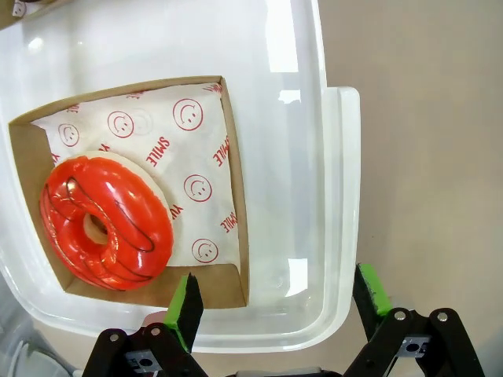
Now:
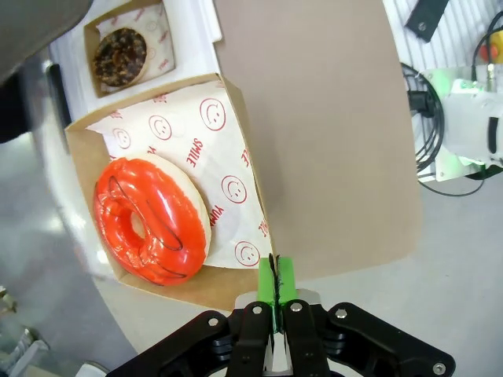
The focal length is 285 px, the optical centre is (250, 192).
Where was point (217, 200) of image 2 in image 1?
moved
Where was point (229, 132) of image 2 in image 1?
moved
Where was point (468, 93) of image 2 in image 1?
out of view
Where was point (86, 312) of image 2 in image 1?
hidden
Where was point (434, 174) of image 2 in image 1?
out of view
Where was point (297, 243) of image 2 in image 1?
hidden
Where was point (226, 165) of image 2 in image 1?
moved
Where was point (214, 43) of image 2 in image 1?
out of view
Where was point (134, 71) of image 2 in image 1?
out of view
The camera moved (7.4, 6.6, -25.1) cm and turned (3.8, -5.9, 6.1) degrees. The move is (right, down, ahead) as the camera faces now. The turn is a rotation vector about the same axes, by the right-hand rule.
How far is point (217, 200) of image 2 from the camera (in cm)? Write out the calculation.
Match in image 1: it moved, so can't triangulate
Depth by eye ≈ 17.1 cm
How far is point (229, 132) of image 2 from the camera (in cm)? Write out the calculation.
Match in image 1: it moved, so can't triangulate
Depth by eye ≈ 15.3 cm
